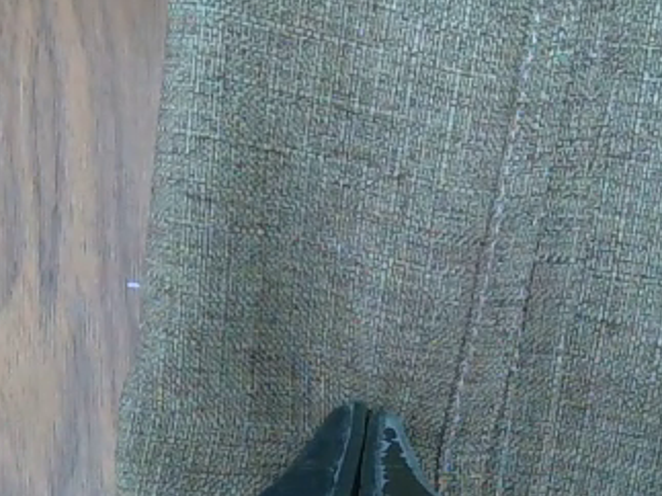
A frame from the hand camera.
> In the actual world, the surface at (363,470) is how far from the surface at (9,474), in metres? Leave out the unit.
0.090
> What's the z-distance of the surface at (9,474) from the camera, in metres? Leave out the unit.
0.165
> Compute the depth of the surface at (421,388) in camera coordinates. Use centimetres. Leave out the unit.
14.3
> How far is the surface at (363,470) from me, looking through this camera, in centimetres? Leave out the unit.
11.0
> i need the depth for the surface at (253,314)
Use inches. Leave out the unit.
5.8
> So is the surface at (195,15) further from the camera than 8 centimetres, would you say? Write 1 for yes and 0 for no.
1
